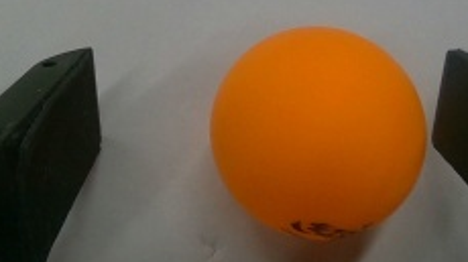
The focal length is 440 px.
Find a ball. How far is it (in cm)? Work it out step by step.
Location: (318, 131)
Edges: (241, 57), (394, 209)
Size in the image = √((394 − 241)² + (209 − 57)²) = 216 px
Real size ≈ 3.7 cm
Distance = focal length × real size ÷ size in the image = 440 × 3.7 ÷ 216 = 7.5 cm
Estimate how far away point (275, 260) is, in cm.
9.3
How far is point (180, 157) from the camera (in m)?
0.102
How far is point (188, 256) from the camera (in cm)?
9.2
